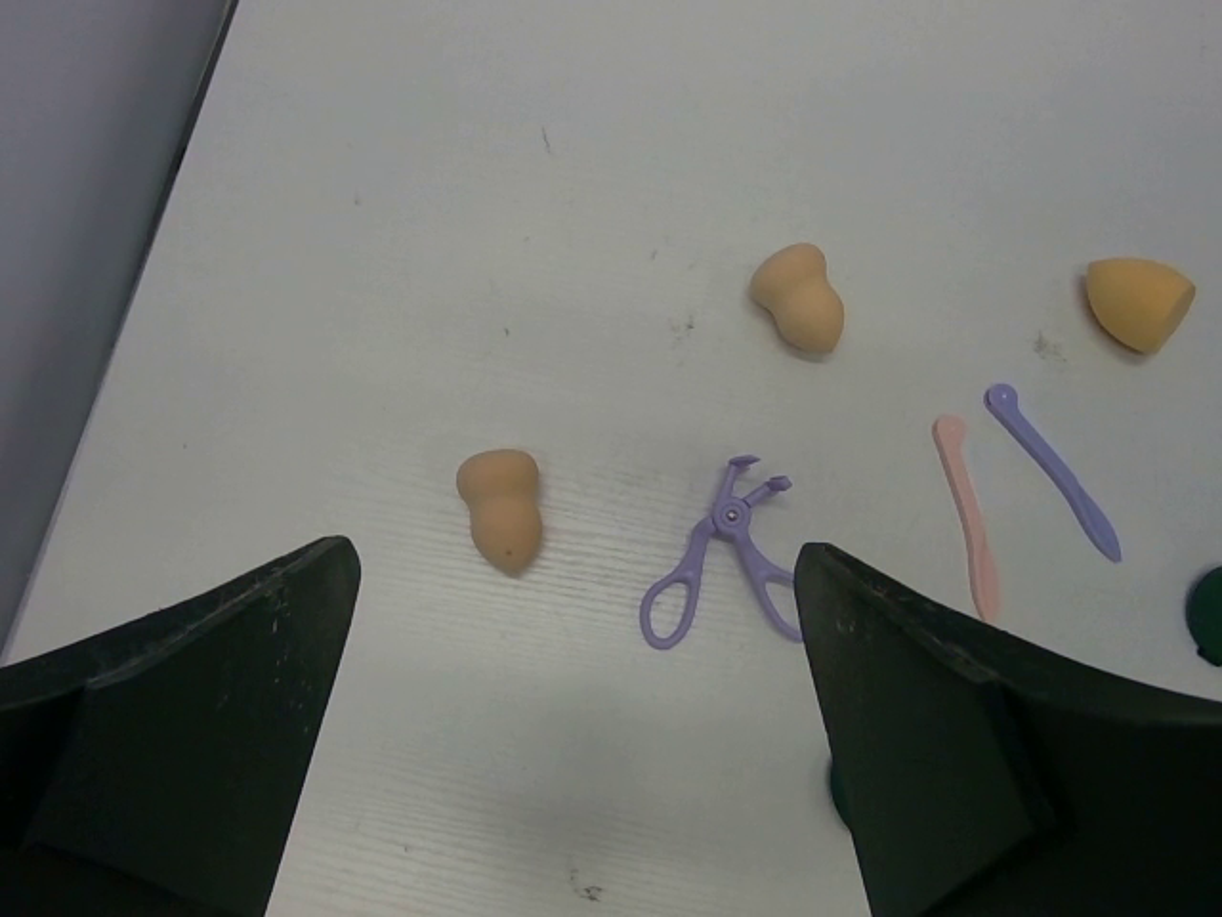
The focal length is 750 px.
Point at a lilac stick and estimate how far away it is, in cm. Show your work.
Location: (1051, 469)
Edge pixels: (990, 386), (1120, 551)
Size in pixels = √((1120 − 990)² + (551 − 386)²) = 210 px
True size ≈ 10.4 cm
Depth = focal length × true size ÷ size in pixels = 750 × 10.4 ÷ 210 = 37.1 cm
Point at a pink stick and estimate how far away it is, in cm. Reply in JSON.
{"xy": [969, 516], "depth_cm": 37.1}
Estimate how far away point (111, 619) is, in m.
0.35
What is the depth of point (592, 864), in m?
0.33
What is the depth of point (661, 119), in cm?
42.0
